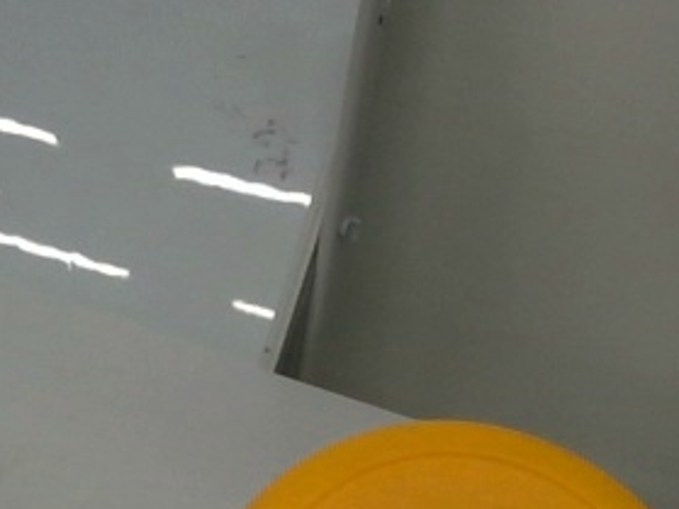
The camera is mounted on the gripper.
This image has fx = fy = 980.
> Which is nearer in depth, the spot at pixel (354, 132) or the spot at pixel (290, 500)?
That's the spot at pixel (290, 500).
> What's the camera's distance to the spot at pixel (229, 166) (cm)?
It's about 101.9 cm away.
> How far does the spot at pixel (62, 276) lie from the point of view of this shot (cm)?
It's 104.9 cm away.
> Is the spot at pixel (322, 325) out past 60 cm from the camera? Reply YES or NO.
YES
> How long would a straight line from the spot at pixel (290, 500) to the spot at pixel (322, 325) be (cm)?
I get 94.8 cm.
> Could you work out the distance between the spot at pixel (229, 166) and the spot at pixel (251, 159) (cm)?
Roughly 2.5 cm in a straight line.
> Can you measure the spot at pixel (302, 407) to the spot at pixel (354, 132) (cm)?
Around 26.8 cm.
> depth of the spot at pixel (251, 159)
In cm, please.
101.3 cm, roughly.
